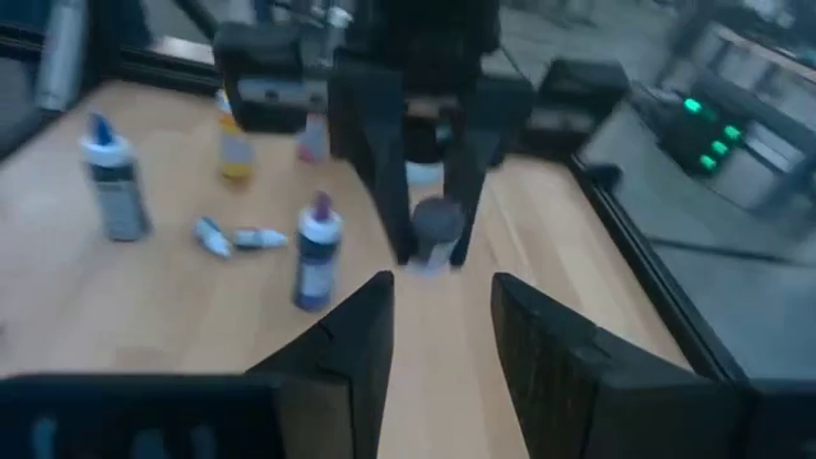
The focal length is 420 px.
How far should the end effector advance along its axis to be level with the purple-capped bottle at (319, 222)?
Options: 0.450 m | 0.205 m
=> 0.205 m
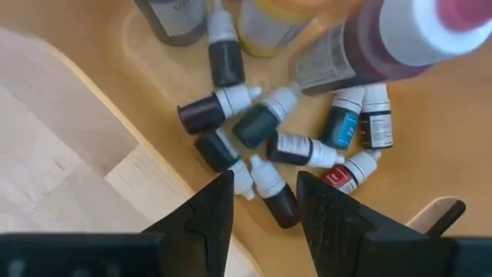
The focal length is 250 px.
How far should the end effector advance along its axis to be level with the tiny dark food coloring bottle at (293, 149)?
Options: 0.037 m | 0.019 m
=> 0.037 m
